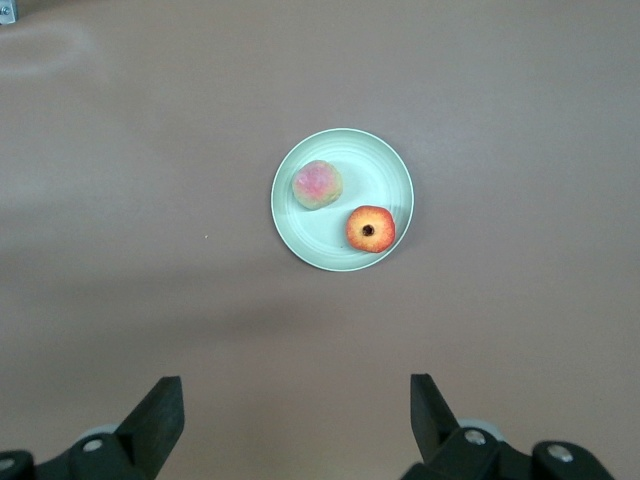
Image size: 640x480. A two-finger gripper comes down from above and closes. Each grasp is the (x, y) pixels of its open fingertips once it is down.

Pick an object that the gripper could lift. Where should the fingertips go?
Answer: [[302, 209], [332, 159]]

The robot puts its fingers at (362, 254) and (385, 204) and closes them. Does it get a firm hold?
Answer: Yes

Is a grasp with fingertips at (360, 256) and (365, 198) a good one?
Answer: Yes

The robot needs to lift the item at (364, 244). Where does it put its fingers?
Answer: [[349, 249], [391, 207]]

